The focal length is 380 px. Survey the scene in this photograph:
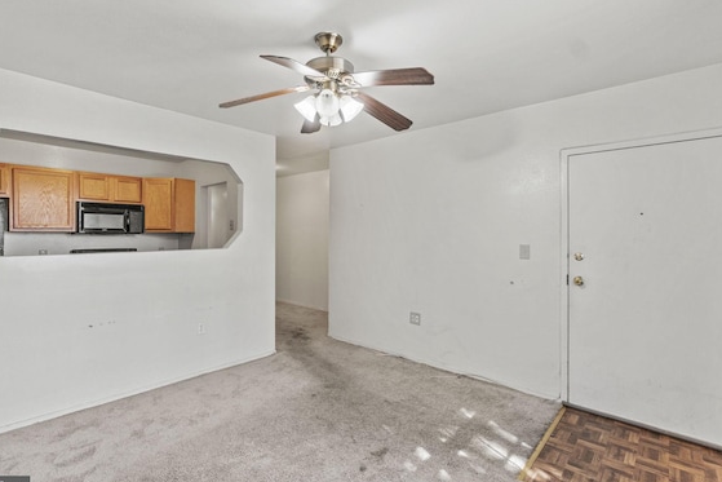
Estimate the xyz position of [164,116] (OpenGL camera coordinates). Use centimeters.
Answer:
(-175, 111, -329)

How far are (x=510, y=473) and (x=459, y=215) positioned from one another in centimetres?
216

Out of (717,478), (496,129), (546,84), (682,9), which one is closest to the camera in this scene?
(682,9)

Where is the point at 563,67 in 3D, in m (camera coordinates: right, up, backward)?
(1.33, 1.14, -2.47)

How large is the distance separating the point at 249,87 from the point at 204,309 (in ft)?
7.01

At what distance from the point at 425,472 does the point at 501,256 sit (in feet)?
6.26

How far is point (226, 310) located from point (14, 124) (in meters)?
2.23

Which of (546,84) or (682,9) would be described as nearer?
(682,9)

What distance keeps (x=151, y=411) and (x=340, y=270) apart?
8.25 feet

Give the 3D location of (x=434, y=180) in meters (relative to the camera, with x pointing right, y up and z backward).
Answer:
(0.75, 0.63, -3.84)

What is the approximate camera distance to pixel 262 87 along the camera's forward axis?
2740 mm

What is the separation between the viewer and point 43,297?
2.70 meters

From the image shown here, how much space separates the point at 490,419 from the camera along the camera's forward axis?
281 centimetres

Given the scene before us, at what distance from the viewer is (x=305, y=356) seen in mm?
4145

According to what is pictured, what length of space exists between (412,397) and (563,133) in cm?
246

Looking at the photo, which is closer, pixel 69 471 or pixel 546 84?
pixel 69 471

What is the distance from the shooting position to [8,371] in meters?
2.55

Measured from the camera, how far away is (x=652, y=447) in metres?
2.49

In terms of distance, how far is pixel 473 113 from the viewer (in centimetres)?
338

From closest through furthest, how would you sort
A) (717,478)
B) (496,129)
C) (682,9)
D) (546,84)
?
(682,9) → (717,478) → (546,84) → (496,129)

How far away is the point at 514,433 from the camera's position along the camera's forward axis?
2.62m

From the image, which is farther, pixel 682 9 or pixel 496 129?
pixel 496 129

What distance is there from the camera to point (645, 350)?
2728 mm
